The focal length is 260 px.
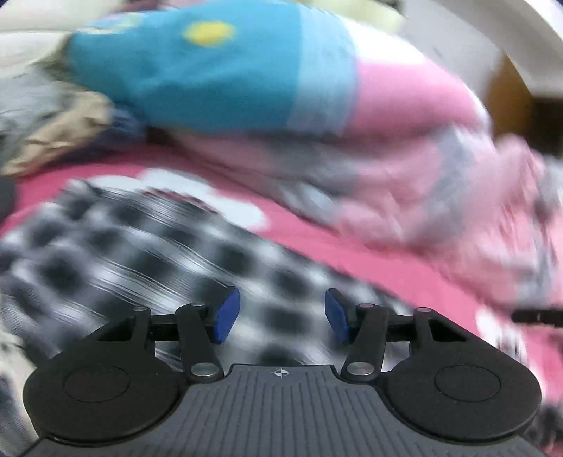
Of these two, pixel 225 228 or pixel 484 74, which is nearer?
pixel 225 228

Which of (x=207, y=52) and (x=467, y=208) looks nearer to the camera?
(x=207, y=52)

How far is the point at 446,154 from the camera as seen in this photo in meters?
0.396

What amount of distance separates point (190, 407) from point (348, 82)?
37.7 cm

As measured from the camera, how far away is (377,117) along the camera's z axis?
1.159ft

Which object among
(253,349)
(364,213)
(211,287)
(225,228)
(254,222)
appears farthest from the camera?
(364,213)

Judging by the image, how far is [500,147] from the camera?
0.398 meters

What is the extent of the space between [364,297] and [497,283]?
34.0 centimetres

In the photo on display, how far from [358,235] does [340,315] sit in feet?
0.973

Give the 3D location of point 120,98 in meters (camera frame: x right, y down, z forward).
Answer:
(-0.235, -0.188, 0.290)

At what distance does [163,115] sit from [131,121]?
0.155ft

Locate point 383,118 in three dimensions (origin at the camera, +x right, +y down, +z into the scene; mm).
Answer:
(153, -169, 358)

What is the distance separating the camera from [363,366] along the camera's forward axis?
0.204 feet

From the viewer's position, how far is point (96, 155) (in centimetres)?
30.9

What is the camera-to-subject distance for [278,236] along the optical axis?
0.324 m

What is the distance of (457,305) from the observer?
330mm

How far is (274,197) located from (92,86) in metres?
0.347

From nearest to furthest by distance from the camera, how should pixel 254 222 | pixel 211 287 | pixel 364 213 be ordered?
pixel 211 287 < pixel 254 222 < pixel 364 213

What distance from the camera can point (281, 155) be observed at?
39.8cm

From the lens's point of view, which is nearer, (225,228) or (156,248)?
(156,248)

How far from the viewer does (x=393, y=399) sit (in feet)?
0.157

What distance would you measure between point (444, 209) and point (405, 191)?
0.077 metres

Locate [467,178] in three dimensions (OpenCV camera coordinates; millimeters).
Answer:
(324, -90, 376)
